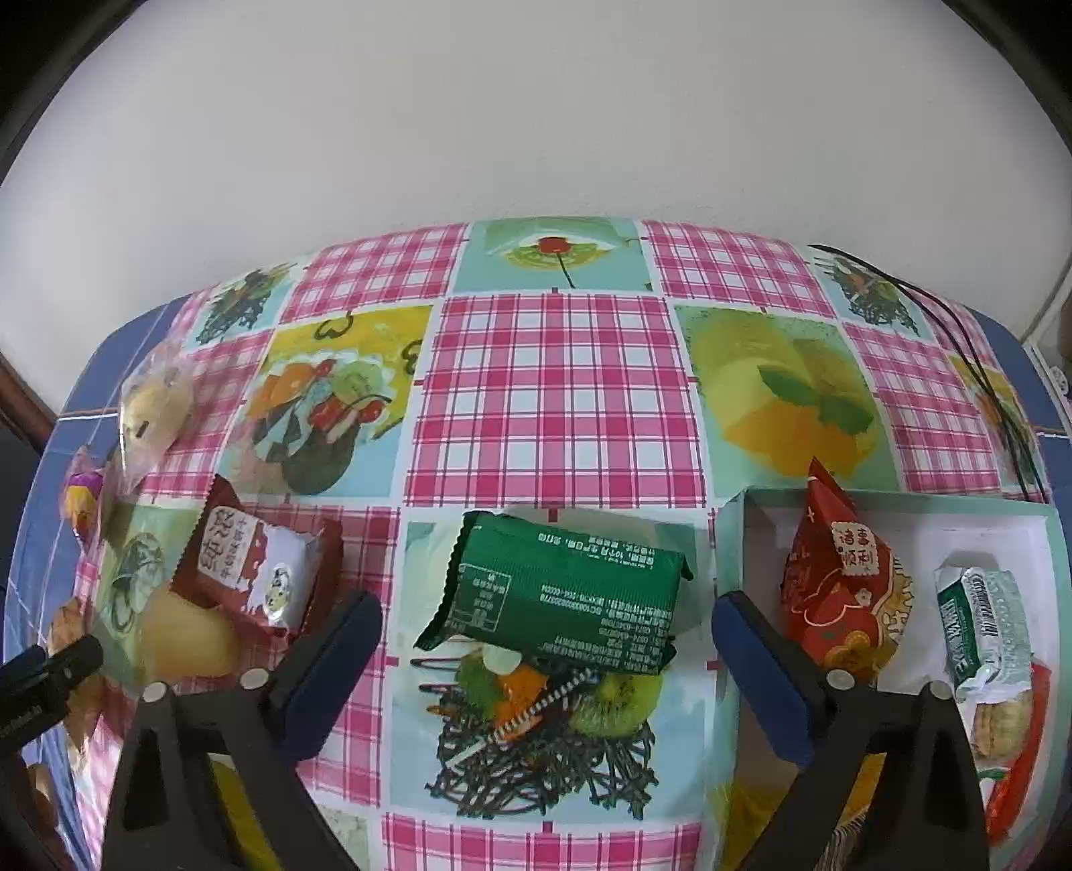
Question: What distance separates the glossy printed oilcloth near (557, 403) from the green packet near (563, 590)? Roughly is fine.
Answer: A straight line from the glossy printed oilcloth near (557, 403) to the green packet near (563, 590) would be 9 cm long.

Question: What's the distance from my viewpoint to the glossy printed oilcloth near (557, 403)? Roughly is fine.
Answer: The z-distance from the camera to the glossy printed oilcloth near (557, 403) is 18 cm.

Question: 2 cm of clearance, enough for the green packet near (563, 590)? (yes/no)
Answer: No.

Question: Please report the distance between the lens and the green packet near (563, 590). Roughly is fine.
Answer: The range from the camera to the green packet near (563, 590) is 12 cm.

